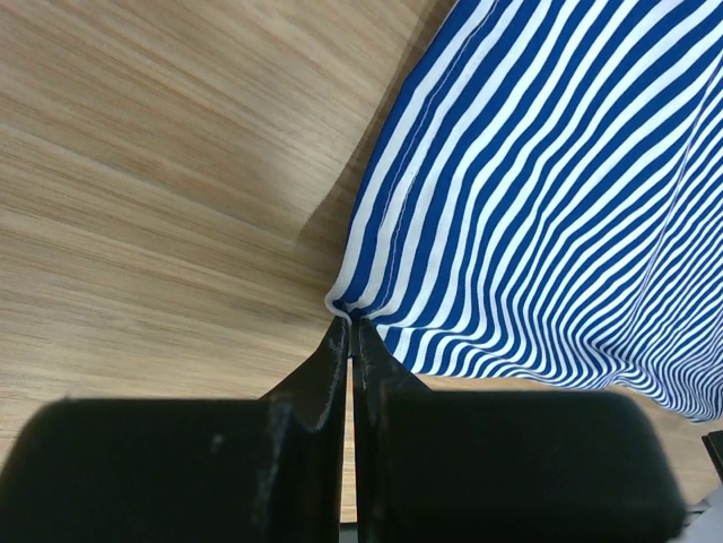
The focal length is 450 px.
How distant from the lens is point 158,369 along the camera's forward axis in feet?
0.446

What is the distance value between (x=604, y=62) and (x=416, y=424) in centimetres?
14.7

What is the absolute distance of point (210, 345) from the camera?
13.9 centimetres

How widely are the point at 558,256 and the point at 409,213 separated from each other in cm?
7.6

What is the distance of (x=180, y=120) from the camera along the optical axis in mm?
102

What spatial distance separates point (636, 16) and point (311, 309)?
5.27 inches

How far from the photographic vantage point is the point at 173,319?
0.129m

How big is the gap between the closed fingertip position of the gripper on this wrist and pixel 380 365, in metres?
0.050

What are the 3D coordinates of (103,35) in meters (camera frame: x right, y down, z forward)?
(-0.052, -0.048, 0.088)

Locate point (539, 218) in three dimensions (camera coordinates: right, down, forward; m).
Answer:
(0.065, -0.020, 0.162)

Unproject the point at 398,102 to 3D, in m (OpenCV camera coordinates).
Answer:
(0.010, -0.046, 0.120)

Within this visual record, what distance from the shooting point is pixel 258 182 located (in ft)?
0.385

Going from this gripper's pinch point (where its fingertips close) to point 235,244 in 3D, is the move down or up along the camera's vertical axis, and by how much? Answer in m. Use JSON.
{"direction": "up", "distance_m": 0.026}

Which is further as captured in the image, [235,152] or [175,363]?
[175,363]

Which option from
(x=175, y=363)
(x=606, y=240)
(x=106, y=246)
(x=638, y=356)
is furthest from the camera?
(x=638, y=356)

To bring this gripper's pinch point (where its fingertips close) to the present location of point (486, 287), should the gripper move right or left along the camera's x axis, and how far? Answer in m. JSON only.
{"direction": "right", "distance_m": 0.051}

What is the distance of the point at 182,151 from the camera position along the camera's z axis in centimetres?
10.6

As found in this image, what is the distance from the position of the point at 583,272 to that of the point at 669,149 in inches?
2.20

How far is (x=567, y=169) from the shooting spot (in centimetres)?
15.4

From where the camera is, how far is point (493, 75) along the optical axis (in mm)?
125

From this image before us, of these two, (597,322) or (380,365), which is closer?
(380,365)

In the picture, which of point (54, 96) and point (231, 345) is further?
point (231, 345)

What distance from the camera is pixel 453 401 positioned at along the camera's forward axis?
1.35 inches

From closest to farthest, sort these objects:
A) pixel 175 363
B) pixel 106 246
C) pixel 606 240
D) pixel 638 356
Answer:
1. pixel 106 246
2. pixel 175 363
3. pixel 606 240
4. pixel 638 356

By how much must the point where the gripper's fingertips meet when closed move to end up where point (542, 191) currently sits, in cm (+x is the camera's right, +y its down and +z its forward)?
(6.7, -4.7, 0.6)

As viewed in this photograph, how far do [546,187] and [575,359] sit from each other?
10.8 cm

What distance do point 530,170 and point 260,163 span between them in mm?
89
